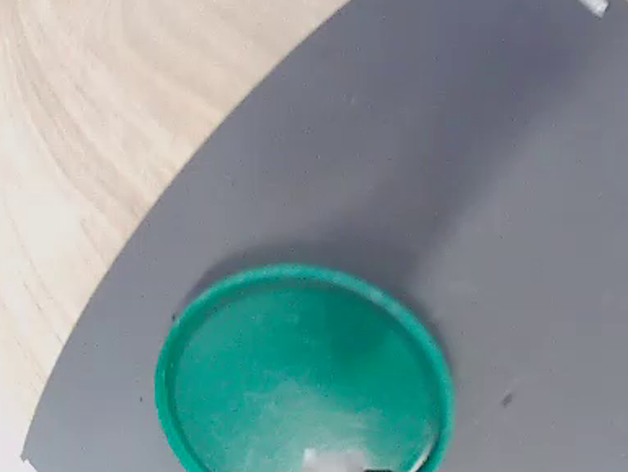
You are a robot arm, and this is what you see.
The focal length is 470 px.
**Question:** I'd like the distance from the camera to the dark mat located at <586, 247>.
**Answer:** 12 cm

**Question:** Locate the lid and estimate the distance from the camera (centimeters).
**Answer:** <304, 384>, 12 cm

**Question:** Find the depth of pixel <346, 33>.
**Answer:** 13 cm

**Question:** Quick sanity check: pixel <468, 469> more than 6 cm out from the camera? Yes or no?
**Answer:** yes

